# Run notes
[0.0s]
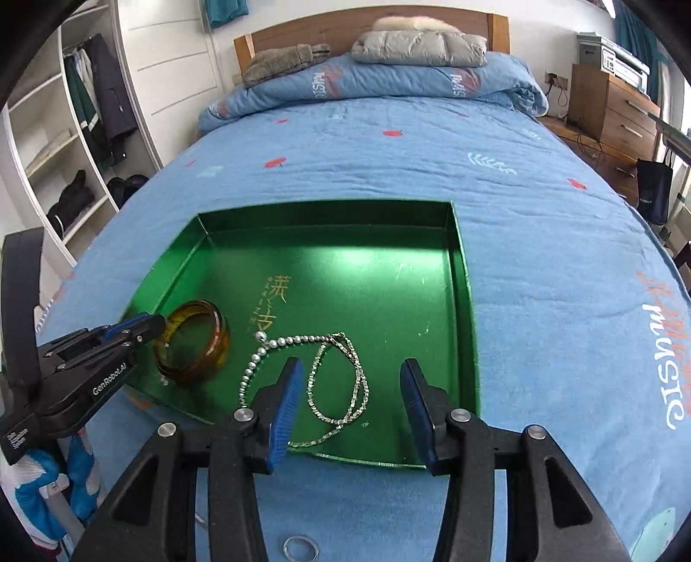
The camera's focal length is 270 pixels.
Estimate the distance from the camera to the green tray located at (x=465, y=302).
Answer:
6.6 inches
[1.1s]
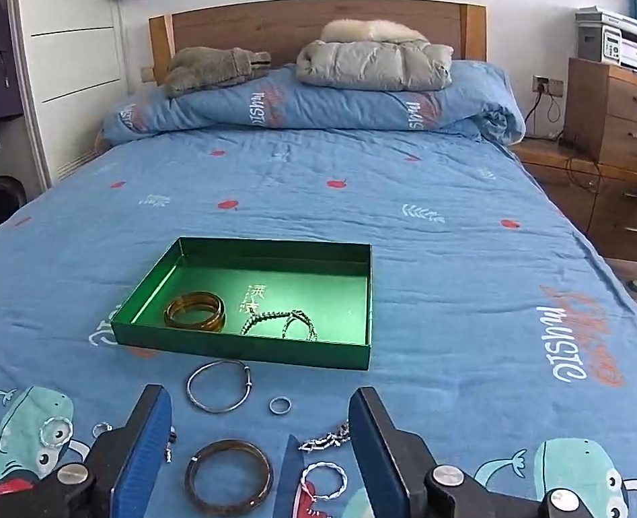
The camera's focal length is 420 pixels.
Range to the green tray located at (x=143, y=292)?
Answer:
20.4 inches
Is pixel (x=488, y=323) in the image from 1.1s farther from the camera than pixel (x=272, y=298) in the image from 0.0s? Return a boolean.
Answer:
true
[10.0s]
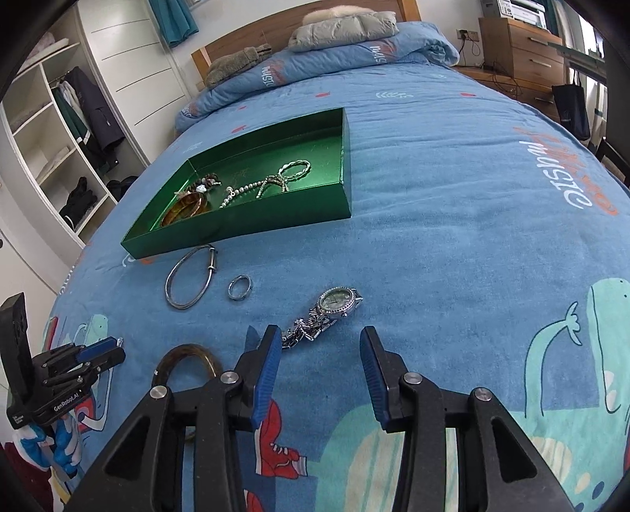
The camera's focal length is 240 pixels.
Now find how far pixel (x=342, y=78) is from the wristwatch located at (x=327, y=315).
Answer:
37.6 inches
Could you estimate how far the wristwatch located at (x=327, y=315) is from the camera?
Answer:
5.6 inches
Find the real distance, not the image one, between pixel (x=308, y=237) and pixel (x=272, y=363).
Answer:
4.5 inches
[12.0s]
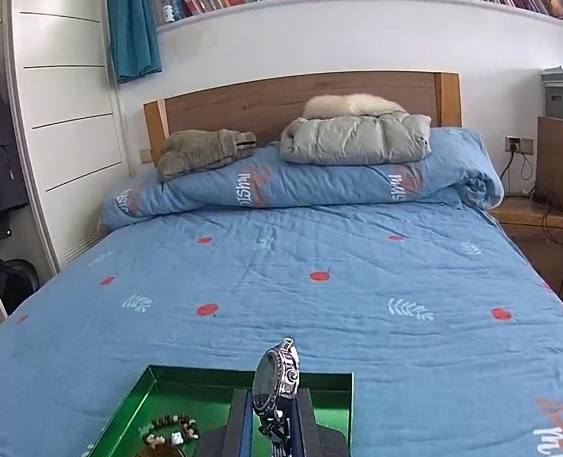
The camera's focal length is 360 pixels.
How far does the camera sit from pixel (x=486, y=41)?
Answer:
56.0 inches
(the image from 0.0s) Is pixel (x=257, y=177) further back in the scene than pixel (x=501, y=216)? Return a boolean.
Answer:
true
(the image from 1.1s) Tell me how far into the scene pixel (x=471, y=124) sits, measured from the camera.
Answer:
53.8 inches
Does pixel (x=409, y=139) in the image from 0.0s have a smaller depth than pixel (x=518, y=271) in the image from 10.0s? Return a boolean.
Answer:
false
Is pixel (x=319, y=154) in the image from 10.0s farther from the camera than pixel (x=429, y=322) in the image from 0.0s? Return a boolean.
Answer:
true
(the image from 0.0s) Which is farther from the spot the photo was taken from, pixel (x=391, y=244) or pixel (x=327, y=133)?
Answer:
pixel (x=327, y=133)
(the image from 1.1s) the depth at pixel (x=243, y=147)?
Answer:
48.3 inches
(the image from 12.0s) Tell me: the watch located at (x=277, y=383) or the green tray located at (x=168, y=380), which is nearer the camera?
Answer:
the watch
